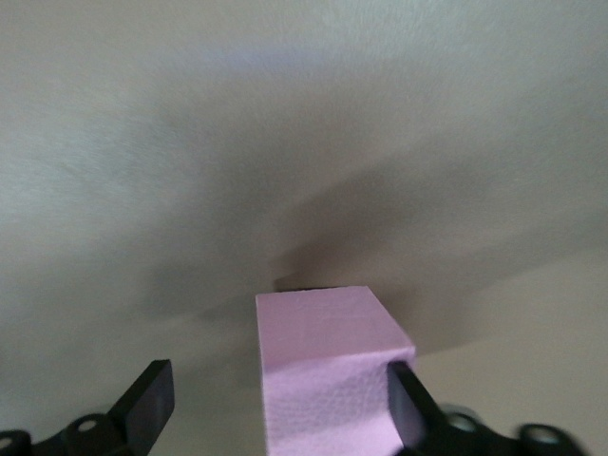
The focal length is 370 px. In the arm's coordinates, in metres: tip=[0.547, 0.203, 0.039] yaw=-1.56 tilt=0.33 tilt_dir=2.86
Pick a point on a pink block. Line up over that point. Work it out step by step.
Pink block: at (328, 371)
Going straight down, the gripper lands at: (282, 363)
Gap right in the picture ~ 0.021 m
Gap up in the picture ~ 0.016 m (as if seen from straight overhead; perspective puts the point's pixel below the landing spot)
Picture right, in the arm's axes = (cos(yaw), sin(yaw)) = (cos(-1.56), sin(-1.56)) = (0.011, -1.000)
Picture up, in the arm's axes = (-sin(yaw), cos(yaw)) = (1.000, 0.011)
Move = gap right * picture right + gap up * picture up = 0.021 * (0.011, -1.000) + 0.016 * (1.000, 0.011) = (0.016, -0.021) m
Goal = tip + move = (0.547, 0.203) + (0.016, -0.021) = (0.563, 0.182) m
Distance to move = sqrt(0.016**2 + (-0.021)**2) = 0.026 m
Lined up already (within 0.02 m)? 0.026 >= 0.02, so no
